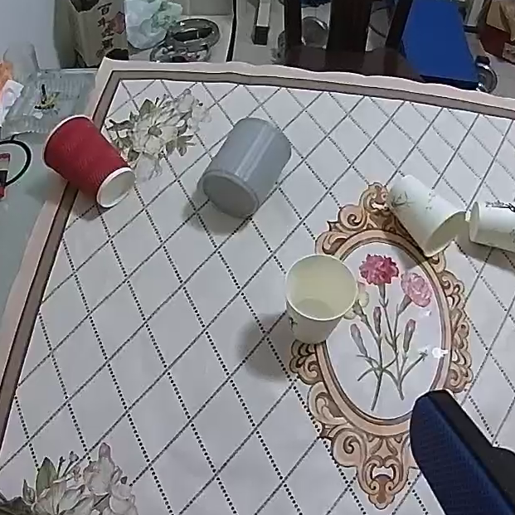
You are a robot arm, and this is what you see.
Q: Which way in the image would the white cup at [320, 282] need to slide to cover the red cup at [76, 147], left or right?
A: left
Q: When the red cup at [76, 147] is dragged toward the photo's centre, which side of it leads, right or left?
A: right
Q: Looking from the bottom of the picture upward, is the white cup at [320, 282] seen later than the red cup at [76, 147]?
A: no
